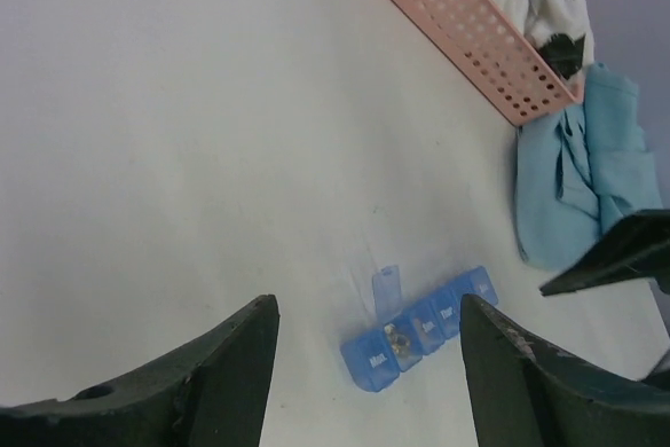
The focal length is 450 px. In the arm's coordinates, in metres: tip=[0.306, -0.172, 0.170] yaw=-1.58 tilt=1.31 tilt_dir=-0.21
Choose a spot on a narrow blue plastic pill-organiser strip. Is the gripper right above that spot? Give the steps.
Narrow blue plastic pill-organiser strip: pixel (385, 352)
Where the gripper would land: (208, 353)
Offset right in the picture ≈ 0.119 m
Offset up in the picture ≈ 0.007 m
Picture right, in the arm's axes = (cos(yaw), sin(yaw)) = (cos(-1.58), sin(-1.58)) = (-0.009, -1.000)
Picture up, in the arm's axes = (-sin(yaw), cos(yaw)) = (1.000, -0.009)
Move = offset right × picture right + offset up × picture up = 0.119 × (-0.009, -1.000) + 0.007 × (1.000, -0.009) = (0.006, -0.119) m
Target = tip + move = (0.306, -0.172) + (0.006, -0.119) = (0.312, -0.291) m
Length of the move = √(0.006² + (-0.119)²) = 0.119 m
Lined up (within 0.02 m)? 0.119 ≥ 0.02, so no
